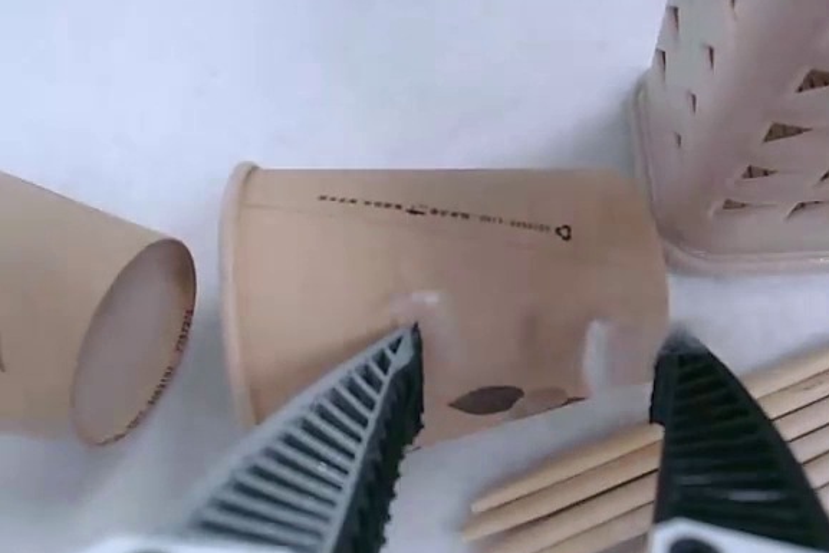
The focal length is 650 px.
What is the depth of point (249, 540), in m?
0.08
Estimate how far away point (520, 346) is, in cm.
12.9
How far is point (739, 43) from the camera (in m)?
0.11
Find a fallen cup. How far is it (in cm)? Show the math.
Location: (428, 266)
Opposite edges: (224, 304), (667, 310)
Span in pixels = sqrt((667 - 224)^2 + (310 - 304)^2) = 443 px
Actual span: about 8.4 cm
Depth = focal length * actual span / span in pixels = 650 * 8.4 / 443 = 12.3 cm
